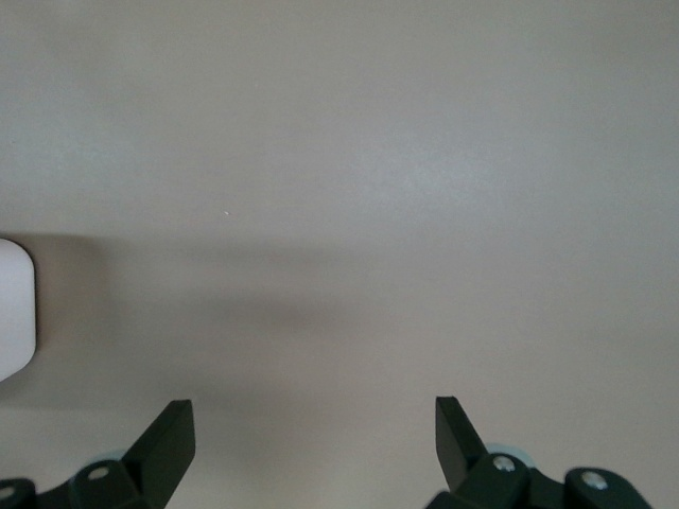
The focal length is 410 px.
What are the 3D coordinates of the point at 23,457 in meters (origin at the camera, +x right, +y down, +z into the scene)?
(-0.489, 0.309, 0.626)

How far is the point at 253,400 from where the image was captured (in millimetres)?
605

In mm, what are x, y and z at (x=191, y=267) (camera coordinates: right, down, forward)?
(-214, 16, 583)

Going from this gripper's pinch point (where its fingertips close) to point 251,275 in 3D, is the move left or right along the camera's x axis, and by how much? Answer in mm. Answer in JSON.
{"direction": "left", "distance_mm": 117}

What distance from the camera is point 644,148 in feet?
1.778

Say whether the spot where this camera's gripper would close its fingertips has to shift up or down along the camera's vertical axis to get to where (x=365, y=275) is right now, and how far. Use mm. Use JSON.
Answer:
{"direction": "up", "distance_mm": 33}

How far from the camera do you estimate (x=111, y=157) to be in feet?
1.861

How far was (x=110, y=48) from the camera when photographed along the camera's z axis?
0.549 m

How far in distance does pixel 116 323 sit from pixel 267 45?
1.472 feet

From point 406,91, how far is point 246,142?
226mm

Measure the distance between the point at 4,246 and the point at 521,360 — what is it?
2.394 ft

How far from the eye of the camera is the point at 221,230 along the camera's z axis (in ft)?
1.888

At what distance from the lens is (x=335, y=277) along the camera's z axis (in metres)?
0.578

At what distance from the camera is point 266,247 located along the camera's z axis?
0.576m

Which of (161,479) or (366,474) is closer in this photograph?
(161,479)

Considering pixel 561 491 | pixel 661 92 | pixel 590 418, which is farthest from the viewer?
pixel 590 418

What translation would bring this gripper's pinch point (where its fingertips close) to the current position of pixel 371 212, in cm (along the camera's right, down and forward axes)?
(5.2, -12.0, 40.1)

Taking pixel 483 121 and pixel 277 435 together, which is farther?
pixel 277 435

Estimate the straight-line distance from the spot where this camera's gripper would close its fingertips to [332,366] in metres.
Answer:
0.442

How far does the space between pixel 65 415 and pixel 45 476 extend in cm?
10.8

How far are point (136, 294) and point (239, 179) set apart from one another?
225 mm

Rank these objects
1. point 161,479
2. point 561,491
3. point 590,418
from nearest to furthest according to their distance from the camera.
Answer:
point 561,491 < point 161,479 < point 590,418

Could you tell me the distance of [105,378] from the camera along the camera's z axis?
23.89 inches

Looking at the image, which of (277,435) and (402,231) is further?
(277,435)

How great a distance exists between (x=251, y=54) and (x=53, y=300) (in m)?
0.453

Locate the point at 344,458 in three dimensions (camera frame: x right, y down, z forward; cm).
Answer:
(0.3, 30.3, 61.1)

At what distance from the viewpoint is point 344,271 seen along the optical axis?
22.70 inches
